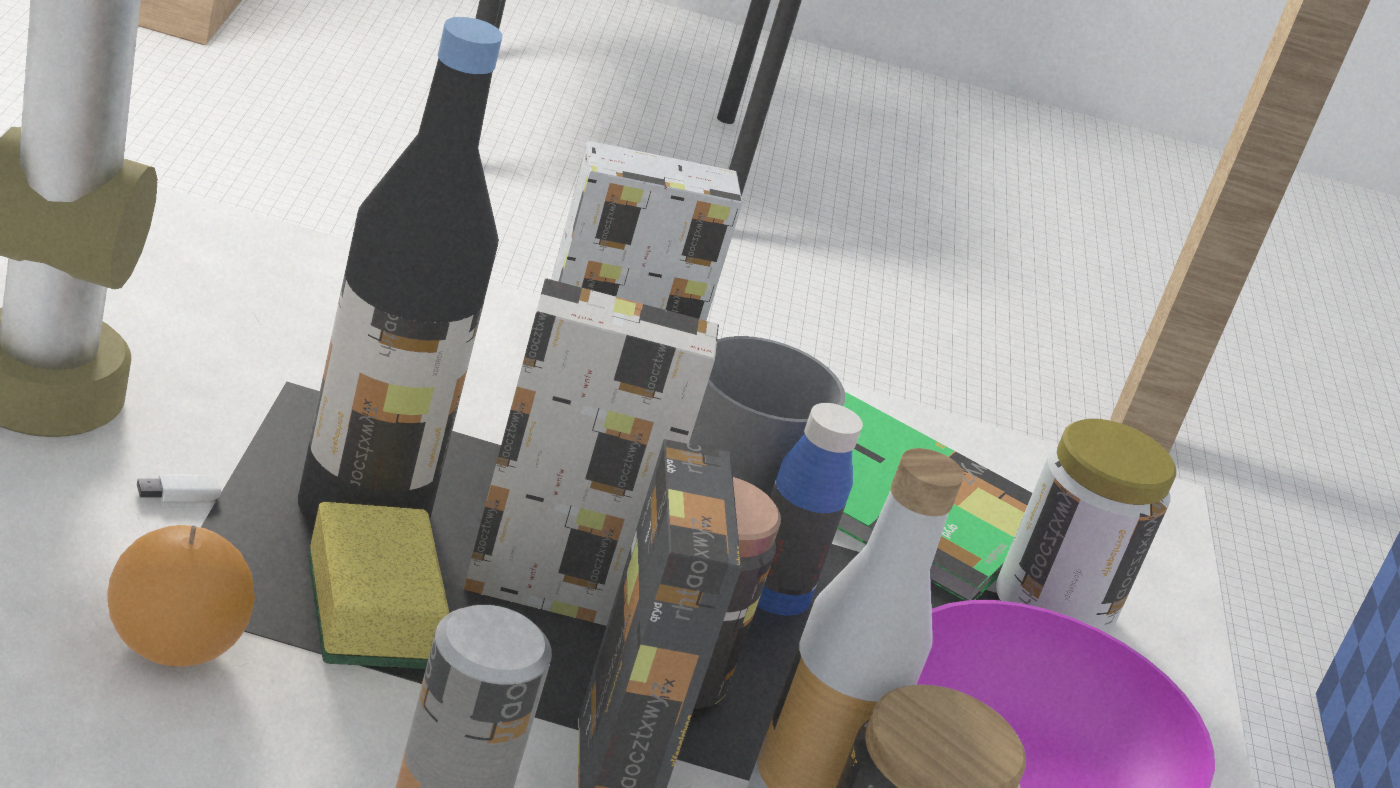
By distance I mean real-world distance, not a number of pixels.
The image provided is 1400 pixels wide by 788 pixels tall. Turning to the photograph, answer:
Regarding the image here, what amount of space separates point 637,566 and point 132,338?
0.439 metres

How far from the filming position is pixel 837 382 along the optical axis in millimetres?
1349

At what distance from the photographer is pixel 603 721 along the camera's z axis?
1109mm

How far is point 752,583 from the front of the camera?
1179 millimetres

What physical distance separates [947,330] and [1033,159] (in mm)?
681

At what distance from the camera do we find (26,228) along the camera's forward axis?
121.8 centimetres

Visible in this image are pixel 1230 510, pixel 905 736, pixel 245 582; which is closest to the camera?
pixel 905 736

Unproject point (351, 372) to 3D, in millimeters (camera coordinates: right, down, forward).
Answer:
(-186, -11, 1217)

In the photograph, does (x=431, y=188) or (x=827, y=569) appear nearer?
(x=431, y=188)

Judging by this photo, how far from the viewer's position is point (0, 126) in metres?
2.881

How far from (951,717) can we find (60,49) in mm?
557

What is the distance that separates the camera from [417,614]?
46.13 inches

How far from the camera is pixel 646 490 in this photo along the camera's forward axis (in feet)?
3.996

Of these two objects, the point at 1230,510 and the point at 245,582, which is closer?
the point at 245,582

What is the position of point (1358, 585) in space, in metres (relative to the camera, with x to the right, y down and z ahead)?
(0.811, 0.236, 2.807)

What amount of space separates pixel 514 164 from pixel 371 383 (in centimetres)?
198.2

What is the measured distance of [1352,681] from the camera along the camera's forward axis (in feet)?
8.096

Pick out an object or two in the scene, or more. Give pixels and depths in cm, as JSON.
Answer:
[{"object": "box", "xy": [585, 447], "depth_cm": 120.7}, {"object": "sponge", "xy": [375, 585], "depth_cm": 118.0}]
